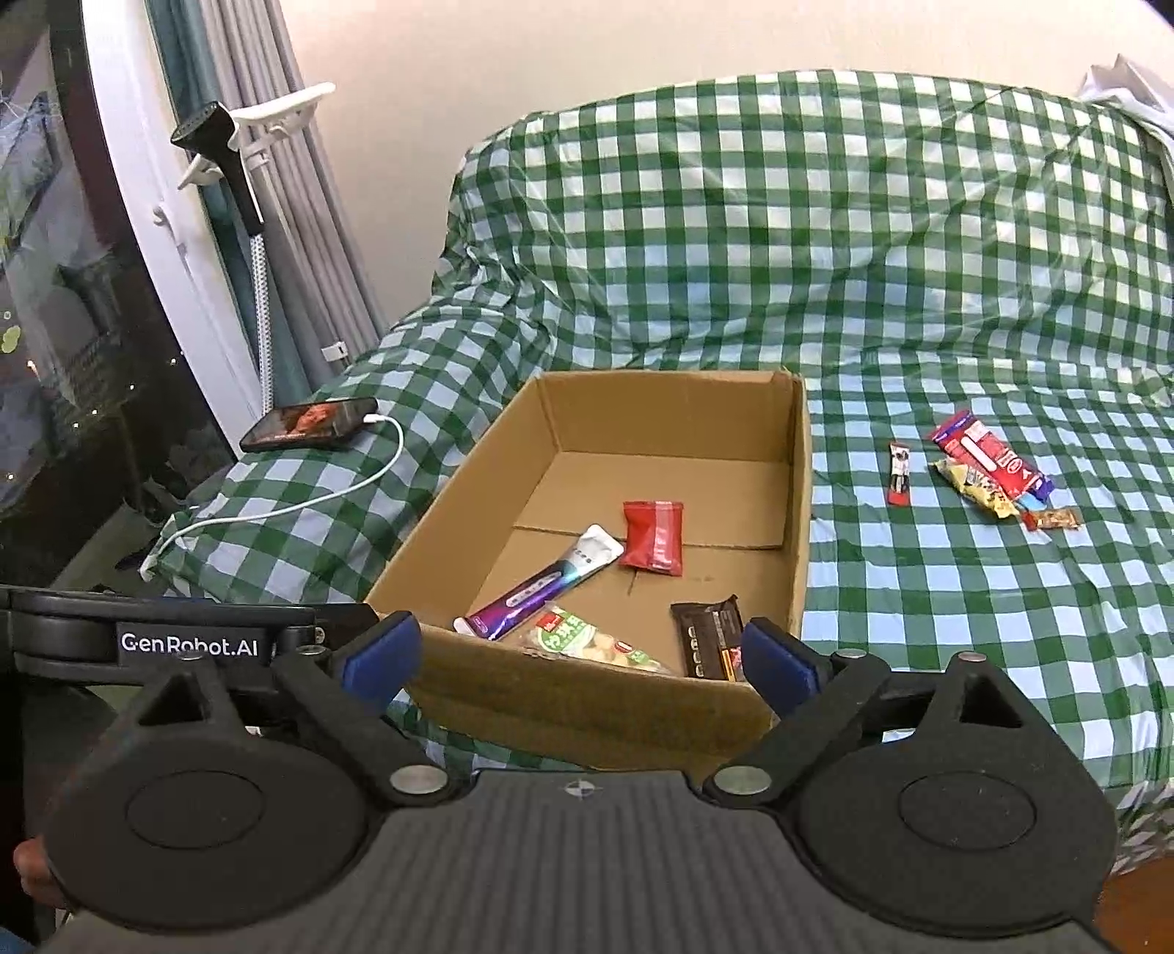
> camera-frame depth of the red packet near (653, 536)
About 474 millimeters.
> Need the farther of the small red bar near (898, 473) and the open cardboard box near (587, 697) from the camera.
The small red bar.
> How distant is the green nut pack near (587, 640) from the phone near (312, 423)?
About 354 millimeters.
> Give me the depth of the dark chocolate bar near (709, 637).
About 373 millimeters.
